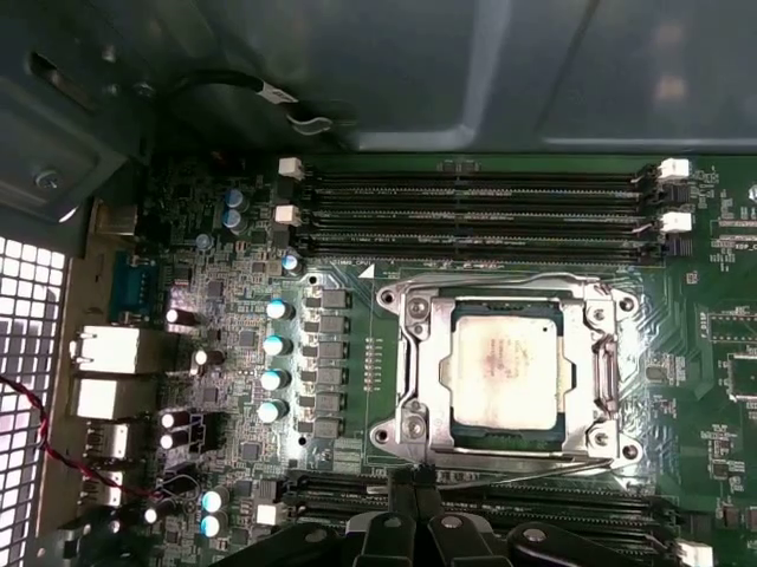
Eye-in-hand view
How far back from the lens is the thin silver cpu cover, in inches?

Approximately 6.9 in.

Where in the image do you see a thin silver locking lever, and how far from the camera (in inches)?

x=544, y=475, 6.9 in

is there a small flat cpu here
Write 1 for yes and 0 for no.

1

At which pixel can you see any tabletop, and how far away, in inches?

No tabletop in view, so I can't say.

